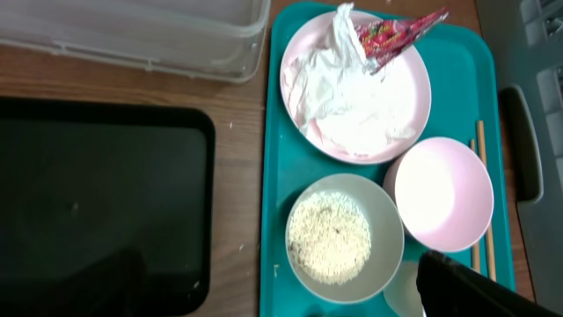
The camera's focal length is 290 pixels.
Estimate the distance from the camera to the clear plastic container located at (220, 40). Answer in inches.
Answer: 9.6 inches
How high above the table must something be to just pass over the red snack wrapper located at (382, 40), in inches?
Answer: 2.4 inches
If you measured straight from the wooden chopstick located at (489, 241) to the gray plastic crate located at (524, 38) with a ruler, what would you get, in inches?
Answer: 10.2 inches
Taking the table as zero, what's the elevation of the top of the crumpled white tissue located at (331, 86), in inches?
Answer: 2.4 inches
